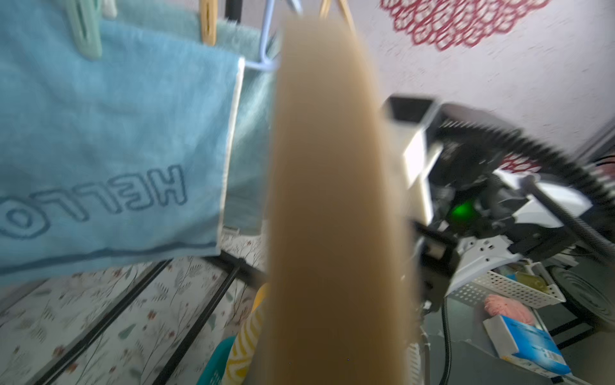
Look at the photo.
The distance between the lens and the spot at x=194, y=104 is 19.3cm.
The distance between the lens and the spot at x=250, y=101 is 25.4cm.
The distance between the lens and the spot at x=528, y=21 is 44.3cm.
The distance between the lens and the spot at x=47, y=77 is 15.3cm.
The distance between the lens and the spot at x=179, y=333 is 43.3cm.
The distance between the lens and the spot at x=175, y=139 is 20.7cm.
